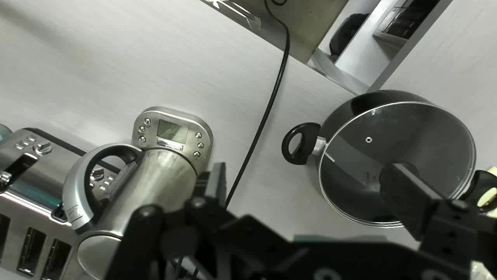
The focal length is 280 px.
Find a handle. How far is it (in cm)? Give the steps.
Location: (309, 128)
Edges: (284, 136), (314, 146)
Span in pixels = sqrt((314 - 284)**2 + (146 - 136)**2) = 32 px
Physical span ~ 5.4 cm
Distance from the camera = focal length * physical span / span in pixels = 280 * 5.4 / 32 = 47.2 cm
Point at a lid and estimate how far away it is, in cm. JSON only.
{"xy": [409, 132], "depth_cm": 53.8}
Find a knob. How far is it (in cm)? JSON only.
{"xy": [42, 148], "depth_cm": 61.1}
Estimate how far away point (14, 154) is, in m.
0.57
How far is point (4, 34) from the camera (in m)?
0.56
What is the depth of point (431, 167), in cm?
52.9
